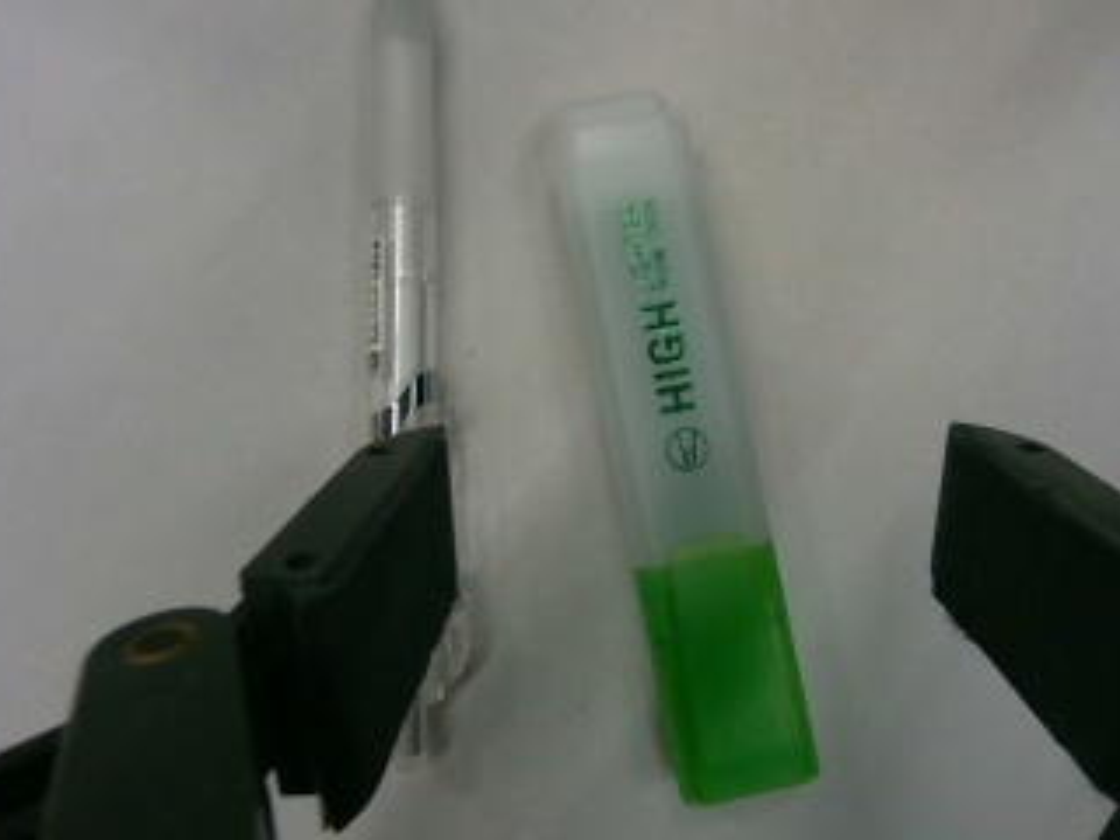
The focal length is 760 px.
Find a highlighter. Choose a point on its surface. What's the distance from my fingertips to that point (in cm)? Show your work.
Where the fingertips would meet: at (700, 471), depth ~ 11.4 cm
Highlighter: at (736, 726), depth ~ 12.0 cm
Ahead = object depth - fingertip depth = 12.0 - 11.4 = 0.6 cm
Right of the fingertips ~ 0.6 cm
Down from the fingertips ~ 4.1 cm
Distance = sqrt(ahead**2 + right**2 + down**2) = sqrt(0.6**2 + 0.6**2 + 4.1**2) = 4.2 cm
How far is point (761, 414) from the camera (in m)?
0.140
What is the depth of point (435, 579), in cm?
9.1
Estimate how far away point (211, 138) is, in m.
0.141
